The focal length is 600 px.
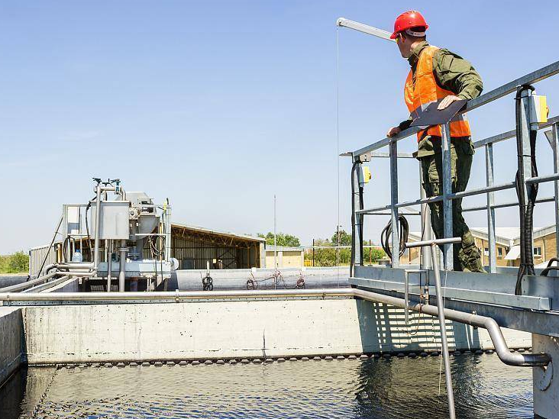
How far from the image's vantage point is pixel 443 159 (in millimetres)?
6896

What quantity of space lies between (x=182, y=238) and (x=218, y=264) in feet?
8.58

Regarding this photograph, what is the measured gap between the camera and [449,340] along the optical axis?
35.1ft

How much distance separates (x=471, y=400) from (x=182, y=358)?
14.9ft

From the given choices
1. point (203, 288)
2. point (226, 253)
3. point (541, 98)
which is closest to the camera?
point (541, 98)

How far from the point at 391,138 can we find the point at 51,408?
560 centimetres

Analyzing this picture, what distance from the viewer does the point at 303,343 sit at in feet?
34.2

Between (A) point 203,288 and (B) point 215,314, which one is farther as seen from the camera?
(A) point 203,288

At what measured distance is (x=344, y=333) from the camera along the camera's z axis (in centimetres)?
1062

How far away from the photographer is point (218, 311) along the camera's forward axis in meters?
10.3

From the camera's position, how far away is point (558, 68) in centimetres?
529

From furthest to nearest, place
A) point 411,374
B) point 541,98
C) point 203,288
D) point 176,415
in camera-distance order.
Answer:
point 203,288
point 411,374
point 176,415
point 541,98

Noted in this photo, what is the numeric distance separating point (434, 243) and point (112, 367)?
5.93m

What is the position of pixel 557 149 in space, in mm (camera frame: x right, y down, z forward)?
(2970, -639, 6852)

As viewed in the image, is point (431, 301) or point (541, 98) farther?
point (431, 301)

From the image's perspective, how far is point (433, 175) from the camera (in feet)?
24.4

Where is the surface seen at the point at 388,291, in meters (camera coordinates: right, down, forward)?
(1.59, 1.22, 9.14)

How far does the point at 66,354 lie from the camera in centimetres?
962

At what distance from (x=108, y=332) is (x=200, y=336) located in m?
1.55

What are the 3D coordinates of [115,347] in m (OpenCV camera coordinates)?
(-2.72, 2.30, 9.75)

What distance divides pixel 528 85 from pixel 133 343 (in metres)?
7.07

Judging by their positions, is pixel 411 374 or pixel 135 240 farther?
pixel 135 240

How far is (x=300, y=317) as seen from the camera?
1049cm
